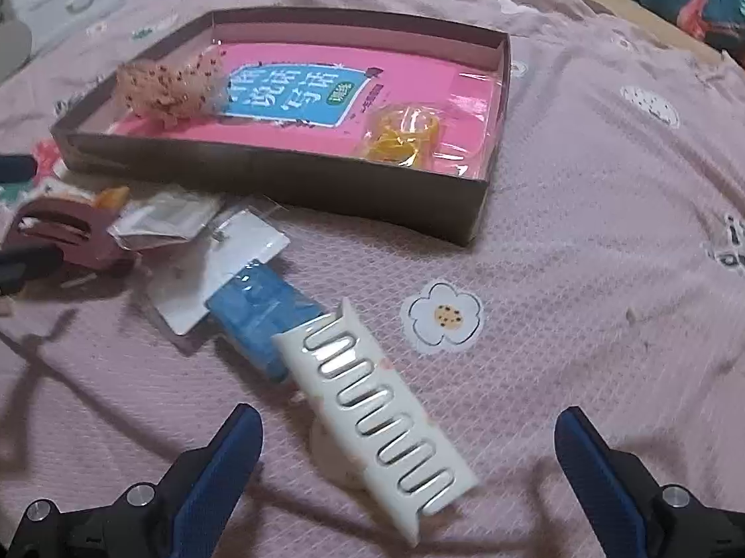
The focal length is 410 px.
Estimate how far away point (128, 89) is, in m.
0.207
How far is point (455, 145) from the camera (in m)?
0.239
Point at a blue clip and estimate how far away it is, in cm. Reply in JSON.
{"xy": [262, 319], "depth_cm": 13.8}
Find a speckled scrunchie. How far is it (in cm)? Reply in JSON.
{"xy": [169, 84], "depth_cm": 22.0}
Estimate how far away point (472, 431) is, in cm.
13.9
